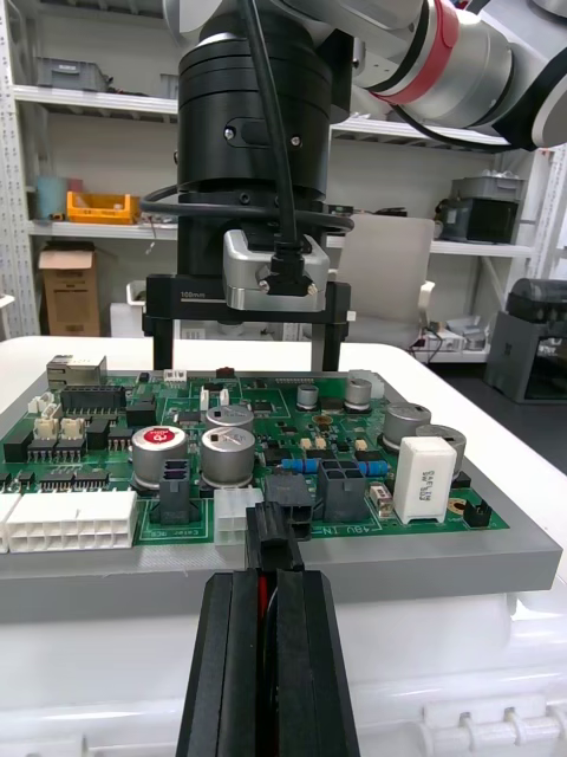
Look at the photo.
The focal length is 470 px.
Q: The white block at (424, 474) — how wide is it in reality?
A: The white block at (424, 474): about 1.7 cm.
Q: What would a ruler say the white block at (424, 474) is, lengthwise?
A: 2.6 cm end to end.
